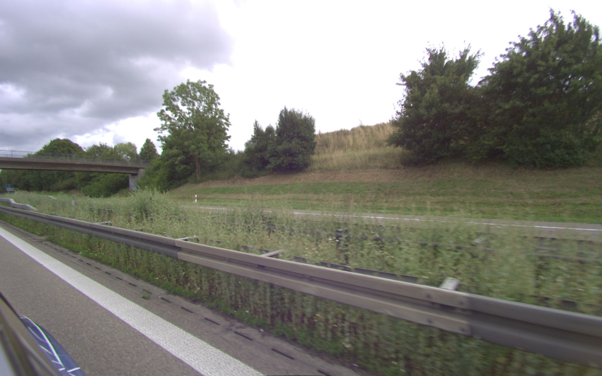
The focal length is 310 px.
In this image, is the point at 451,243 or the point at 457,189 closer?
the point at 451,243

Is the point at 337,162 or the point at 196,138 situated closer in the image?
the point at 337,162

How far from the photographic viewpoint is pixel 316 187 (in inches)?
1003

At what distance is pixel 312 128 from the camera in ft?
97.8

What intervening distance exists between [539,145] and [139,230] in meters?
19.4

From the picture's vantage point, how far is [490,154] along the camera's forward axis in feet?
62.4

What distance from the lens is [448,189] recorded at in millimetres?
18376

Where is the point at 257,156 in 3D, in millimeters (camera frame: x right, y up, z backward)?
(-3992, 2980, -31842)

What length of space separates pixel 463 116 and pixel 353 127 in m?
17.2

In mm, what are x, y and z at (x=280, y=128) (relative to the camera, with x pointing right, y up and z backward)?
(-1466, 5177, -28743)

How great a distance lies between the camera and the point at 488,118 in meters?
18.4

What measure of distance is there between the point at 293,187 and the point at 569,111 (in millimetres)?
18519

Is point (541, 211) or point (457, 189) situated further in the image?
point (457, 189)

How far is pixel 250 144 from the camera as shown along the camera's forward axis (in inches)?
1292

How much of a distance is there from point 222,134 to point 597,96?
34554mm

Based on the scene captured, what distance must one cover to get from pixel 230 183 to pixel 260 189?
6.68 meters

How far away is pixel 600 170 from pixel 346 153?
18.7 meters

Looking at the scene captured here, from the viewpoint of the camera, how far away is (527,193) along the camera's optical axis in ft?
51.4

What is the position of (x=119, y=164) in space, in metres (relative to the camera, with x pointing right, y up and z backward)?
(-40.93, 5.07, -72.64)

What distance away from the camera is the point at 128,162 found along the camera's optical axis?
75.5m

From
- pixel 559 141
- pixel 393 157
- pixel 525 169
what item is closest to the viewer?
pixel 559 141

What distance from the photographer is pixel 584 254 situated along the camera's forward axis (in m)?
3.12

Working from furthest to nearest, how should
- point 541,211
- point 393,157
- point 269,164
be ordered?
point 269,164 → point 393,157 → point 541,211
